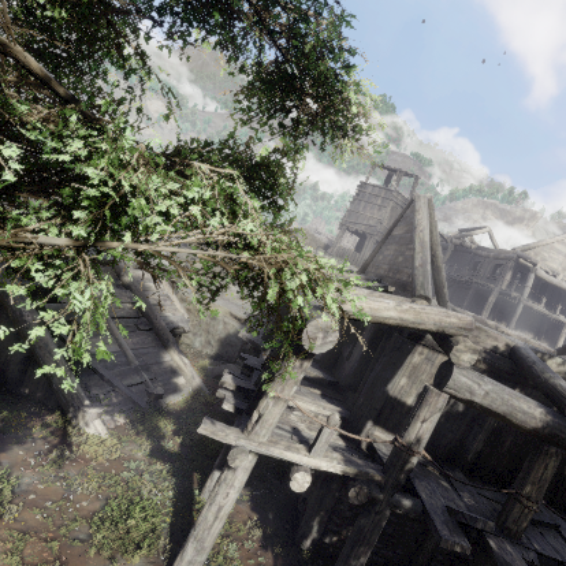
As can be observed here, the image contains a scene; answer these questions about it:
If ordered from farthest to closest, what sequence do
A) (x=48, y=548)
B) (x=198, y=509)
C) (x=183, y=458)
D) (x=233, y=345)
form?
(x=233, y=345) > (x=183, y=458) > (x=198, y=509) > (x=48, y=548)

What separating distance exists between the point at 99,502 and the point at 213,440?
3.71m

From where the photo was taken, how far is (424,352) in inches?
360

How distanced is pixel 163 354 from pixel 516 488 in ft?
38.4

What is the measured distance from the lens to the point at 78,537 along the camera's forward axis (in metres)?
7.77

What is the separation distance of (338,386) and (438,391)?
4.81 metres

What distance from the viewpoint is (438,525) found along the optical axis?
6.34 metres

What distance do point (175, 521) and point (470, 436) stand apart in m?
6.33

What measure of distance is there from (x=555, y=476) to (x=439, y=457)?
2.71 m

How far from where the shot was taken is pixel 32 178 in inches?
224

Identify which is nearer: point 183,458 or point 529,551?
point 529,551

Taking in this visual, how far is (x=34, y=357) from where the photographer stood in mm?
11700

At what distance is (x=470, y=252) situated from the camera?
34.6 meters

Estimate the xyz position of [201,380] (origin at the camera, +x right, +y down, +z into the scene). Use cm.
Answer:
(-278, 345, 1563)

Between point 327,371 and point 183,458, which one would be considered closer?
point 183,458

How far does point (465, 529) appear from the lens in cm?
692

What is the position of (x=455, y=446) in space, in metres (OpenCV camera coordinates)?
(3.79, 3.57, 9.17)

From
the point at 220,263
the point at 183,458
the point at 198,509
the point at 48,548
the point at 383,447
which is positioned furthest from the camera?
the point at 183,458

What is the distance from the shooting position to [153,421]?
12107 mm

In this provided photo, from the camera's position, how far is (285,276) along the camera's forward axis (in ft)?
12.6

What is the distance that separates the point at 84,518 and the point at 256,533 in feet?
10.7

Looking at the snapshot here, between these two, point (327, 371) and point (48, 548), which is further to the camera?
point (327, 371)

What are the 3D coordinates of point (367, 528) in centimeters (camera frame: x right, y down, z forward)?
(136, 393, 684)
